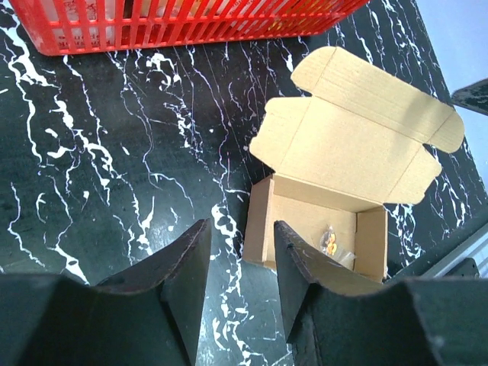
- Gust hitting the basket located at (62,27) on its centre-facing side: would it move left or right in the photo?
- Left.
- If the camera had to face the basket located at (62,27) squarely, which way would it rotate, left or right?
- Left.
